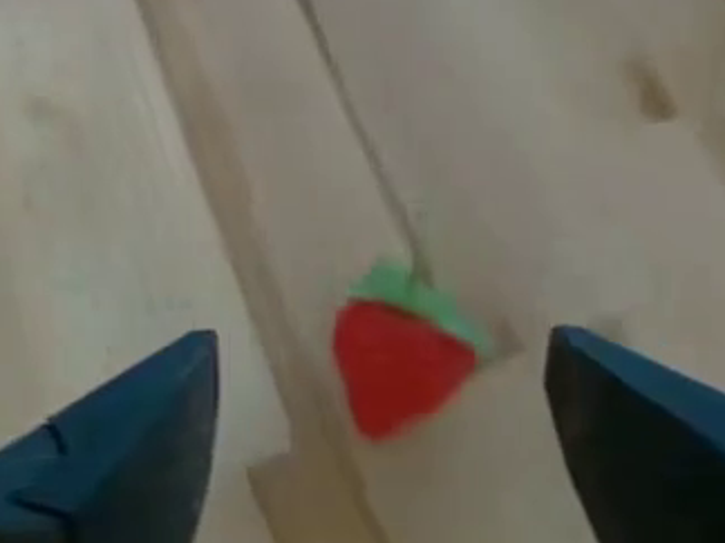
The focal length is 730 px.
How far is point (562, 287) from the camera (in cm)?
18.5
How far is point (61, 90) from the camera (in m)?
0.20
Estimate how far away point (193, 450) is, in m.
0.09
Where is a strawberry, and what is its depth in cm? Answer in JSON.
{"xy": [399, 360], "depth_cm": 16.8}
